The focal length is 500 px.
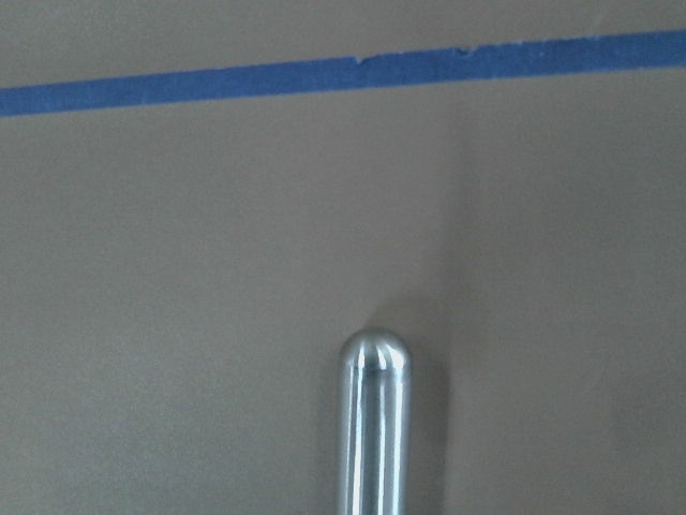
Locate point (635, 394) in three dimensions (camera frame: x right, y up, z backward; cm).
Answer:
(9.4, -4.3, -16.1)

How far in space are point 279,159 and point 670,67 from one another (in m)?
0.12

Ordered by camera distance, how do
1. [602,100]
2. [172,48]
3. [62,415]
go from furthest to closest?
1. [62,415]
2. [172,48]
3. [602,100]

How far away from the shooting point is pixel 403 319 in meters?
0.17

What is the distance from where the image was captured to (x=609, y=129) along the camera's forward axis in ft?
0.48

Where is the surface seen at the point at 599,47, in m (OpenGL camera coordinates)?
(0.074, 0.061, -0.143)

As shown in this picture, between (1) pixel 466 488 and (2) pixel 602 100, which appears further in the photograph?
(1) pixel 466 488

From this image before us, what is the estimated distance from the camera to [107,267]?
18.7 cm

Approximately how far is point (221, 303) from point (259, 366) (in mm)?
27

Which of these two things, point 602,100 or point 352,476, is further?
point 352,476

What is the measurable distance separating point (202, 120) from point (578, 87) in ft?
0.39

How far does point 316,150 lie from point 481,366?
91 mm

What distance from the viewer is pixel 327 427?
182mm

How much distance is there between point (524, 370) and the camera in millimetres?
166

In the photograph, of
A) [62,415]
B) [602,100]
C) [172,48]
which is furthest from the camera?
[62,415]

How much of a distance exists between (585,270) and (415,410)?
7.3 cm

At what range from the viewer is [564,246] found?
15.6 cm

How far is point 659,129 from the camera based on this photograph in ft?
0.47

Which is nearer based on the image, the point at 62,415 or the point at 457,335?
the point at 457,335

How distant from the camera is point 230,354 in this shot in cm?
18.4

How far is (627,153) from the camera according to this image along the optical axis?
147mm

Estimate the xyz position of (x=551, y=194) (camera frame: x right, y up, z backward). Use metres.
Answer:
(0.064, 0.020, -0.154)

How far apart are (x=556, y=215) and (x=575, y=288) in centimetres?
2.4
